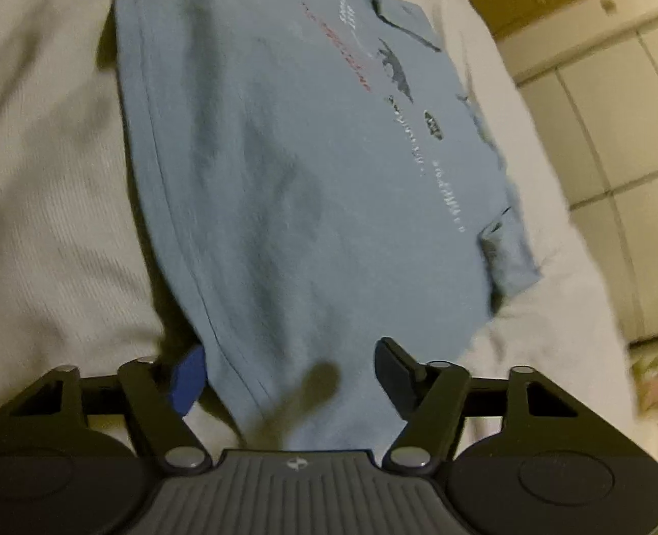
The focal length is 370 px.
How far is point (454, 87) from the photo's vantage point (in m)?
0.526

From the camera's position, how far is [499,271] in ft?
1.465

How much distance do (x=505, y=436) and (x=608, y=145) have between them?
89.95 inches

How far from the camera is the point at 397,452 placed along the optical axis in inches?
2.35

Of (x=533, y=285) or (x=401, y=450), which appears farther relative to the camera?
(x=533, y=285)

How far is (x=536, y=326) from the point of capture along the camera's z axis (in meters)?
0.486

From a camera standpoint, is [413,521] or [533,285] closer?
[413,521]

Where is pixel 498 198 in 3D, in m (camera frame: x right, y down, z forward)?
(0.247, -0.098, 0.508)

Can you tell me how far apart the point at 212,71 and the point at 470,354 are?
1.102 feet

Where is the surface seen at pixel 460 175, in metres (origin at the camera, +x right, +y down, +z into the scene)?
(0.159, -0.110, 0.432)

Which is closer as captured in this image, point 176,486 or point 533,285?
point 176,486

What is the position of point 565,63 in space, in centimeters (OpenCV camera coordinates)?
(140.2, -115.8, 166.4)

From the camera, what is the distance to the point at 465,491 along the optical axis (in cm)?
4.9

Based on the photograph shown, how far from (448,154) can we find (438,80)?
0.151 meters

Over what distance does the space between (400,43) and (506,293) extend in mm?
352

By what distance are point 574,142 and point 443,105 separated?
1.848 metres

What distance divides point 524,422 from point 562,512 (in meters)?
0.025

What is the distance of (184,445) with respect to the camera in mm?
59

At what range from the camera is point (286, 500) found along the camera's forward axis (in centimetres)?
4.8

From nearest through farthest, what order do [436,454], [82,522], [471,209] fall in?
[82,522]
[436,454]
[471,209]

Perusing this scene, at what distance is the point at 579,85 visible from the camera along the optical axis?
1.647 m

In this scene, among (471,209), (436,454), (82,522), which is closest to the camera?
(82,522)

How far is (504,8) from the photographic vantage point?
69.74 inches
